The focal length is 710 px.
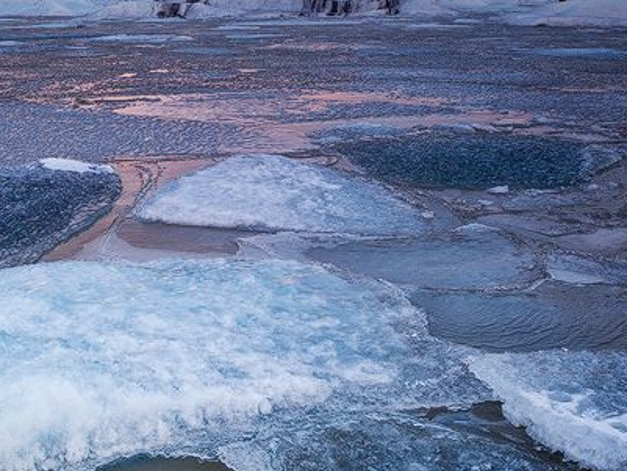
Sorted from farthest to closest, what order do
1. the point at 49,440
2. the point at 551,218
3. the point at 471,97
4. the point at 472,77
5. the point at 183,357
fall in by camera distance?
the point at 472,77
the point at 471,97
the point at 551,218
the point at 183,357
the point at 49,440

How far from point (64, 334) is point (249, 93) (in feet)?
13.8

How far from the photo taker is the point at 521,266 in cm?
232

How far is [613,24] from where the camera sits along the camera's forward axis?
15913mm

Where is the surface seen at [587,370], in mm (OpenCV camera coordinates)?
(561, 277, 1691)

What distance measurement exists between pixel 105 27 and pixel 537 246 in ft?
48.7

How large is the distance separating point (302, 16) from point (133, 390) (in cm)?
2075

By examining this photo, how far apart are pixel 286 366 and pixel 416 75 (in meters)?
5.64

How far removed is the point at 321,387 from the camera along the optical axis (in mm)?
1527

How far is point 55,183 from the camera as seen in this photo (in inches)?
109

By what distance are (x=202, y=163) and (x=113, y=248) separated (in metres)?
1.15

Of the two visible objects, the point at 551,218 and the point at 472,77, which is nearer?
the point at 551,218

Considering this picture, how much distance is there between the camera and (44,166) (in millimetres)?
2951

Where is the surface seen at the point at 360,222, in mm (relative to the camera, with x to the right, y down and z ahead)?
(149, -51, 2584)

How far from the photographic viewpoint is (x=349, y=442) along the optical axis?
4.67 feet

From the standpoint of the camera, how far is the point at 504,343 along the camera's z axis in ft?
6.03

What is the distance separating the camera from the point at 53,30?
13791 mm

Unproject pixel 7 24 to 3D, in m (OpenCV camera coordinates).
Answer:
(-7.52, -5.19, 16.14)

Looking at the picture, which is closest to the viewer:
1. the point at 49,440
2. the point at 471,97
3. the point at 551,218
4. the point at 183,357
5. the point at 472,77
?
the point at 49,440

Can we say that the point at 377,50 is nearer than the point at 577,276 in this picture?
No

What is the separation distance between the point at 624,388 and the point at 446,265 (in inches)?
28.9

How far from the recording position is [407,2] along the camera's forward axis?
2252 cm

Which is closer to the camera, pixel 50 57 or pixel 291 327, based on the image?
pixel 291 327
